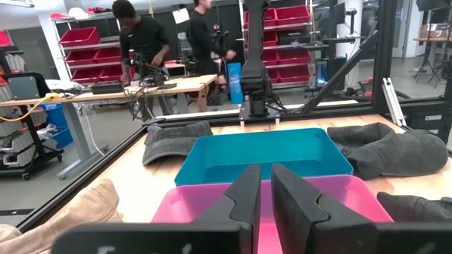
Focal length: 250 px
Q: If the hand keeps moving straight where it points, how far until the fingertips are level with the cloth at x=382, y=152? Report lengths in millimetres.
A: About 302 millimetres.
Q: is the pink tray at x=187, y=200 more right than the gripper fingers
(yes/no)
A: No.
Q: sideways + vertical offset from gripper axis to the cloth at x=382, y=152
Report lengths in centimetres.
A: 23.6 centimetres right, 12.5 centimetres down.
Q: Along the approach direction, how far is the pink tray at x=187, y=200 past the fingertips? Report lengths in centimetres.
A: About 19.7 centimetres.
